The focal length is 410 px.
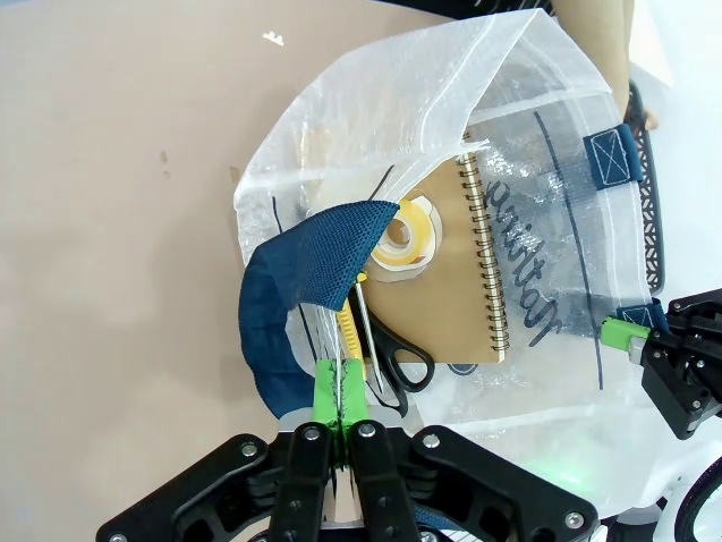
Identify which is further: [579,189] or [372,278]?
[372,278]

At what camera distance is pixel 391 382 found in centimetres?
27.3

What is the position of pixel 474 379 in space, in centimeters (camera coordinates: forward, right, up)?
(26.5, 7.7, -7.4)

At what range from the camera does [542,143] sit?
0.665ft

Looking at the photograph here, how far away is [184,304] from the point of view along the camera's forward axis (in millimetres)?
297

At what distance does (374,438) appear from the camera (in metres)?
0.103

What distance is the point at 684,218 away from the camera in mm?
1024

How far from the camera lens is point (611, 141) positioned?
177 mm

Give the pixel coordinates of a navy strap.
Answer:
[299, 284]

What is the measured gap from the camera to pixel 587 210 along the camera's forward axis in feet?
0.651

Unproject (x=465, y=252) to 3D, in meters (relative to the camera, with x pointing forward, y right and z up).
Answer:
(0.226, 0.059, 0.011)

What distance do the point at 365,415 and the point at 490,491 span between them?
1.81 inches

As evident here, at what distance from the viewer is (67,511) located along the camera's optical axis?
0.229 m

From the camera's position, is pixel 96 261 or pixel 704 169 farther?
pixel 704 169

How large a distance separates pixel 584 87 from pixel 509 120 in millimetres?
47

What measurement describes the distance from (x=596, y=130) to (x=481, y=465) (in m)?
0.182

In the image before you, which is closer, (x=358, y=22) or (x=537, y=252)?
(x=537, y=252)

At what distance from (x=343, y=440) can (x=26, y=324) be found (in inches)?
10.82
